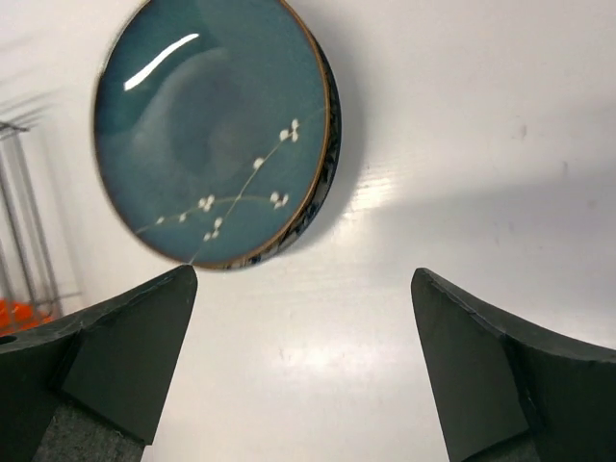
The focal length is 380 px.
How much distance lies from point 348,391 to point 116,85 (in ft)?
1.051

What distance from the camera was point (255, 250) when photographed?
26.8 centimetres

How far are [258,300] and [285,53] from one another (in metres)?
0.204

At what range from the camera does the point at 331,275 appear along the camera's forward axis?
0.312 meters

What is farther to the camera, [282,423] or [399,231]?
[282,423]

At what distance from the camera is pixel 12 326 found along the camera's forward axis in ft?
1.300

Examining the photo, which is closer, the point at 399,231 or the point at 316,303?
the point at 399,231

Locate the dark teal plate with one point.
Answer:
(217, 125)

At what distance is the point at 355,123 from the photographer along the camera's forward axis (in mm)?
288

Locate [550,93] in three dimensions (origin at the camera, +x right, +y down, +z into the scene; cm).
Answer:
(15.3, -8.8, 24.4)

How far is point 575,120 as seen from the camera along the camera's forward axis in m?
0.242

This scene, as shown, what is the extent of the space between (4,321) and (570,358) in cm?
50.5

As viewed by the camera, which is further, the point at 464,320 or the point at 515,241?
the point at 515,241

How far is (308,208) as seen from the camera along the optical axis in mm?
253

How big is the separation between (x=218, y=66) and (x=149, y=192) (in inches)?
4.61

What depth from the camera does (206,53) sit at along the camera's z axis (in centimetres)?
28.6

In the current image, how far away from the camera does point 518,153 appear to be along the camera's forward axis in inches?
10.05

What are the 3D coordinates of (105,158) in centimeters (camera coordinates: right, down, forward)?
(-17.8, -5.9, 31.7)
